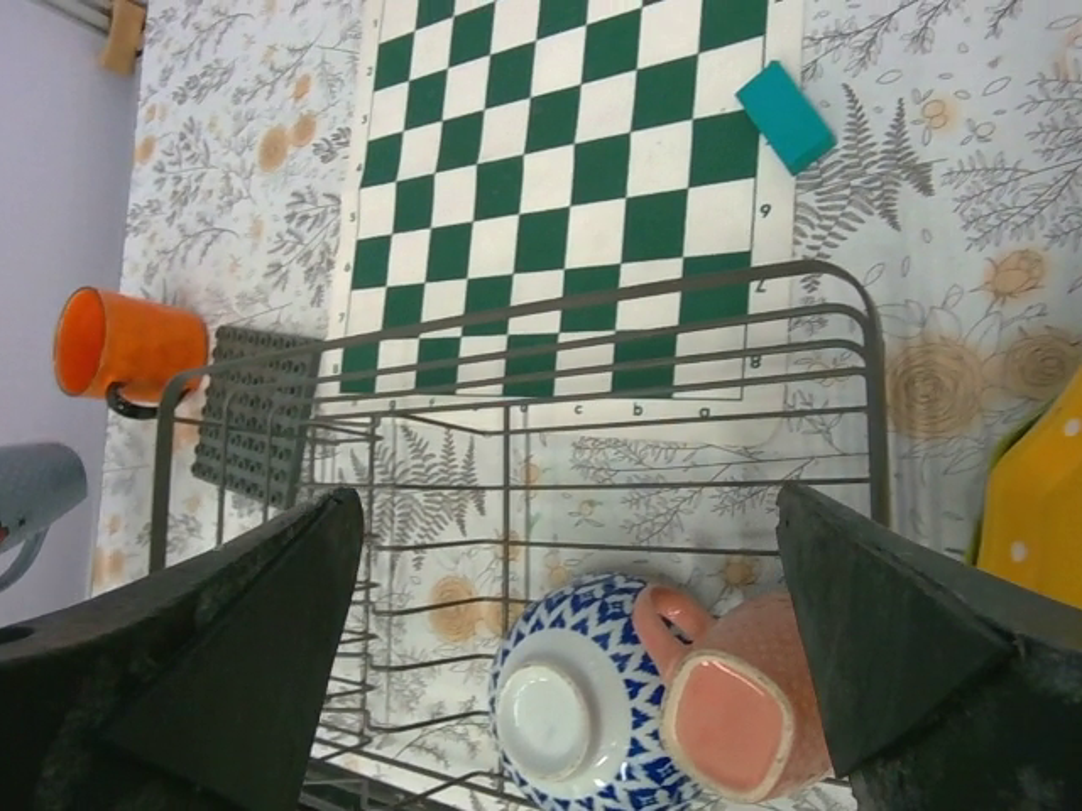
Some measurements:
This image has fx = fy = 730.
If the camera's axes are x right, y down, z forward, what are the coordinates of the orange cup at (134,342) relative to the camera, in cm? (-34.1, -5.6, 56.6)
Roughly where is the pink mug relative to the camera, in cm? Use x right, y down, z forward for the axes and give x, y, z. (5.3, 9.7, 22.5)
